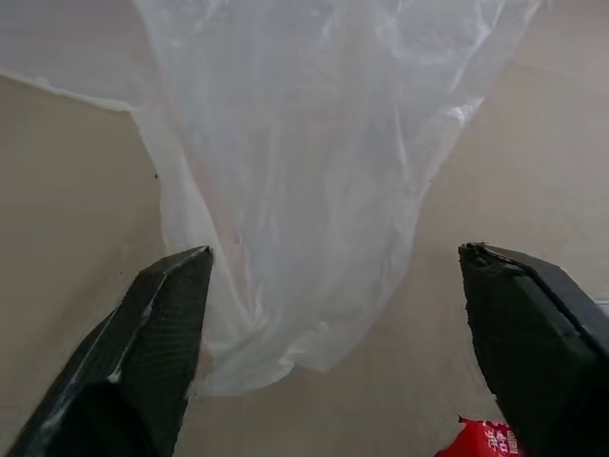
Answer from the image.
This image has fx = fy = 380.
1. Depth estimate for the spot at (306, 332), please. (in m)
0.100 m
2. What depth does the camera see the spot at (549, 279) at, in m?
0.072 m
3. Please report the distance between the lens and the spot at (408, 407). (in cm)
9.1 cm
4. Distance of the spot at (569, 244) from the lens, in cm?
11.6 cm
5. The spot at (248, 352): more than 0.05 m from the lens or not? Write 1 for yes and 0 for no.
1
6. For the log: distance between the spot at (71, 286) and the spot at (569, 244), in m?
0.150 m
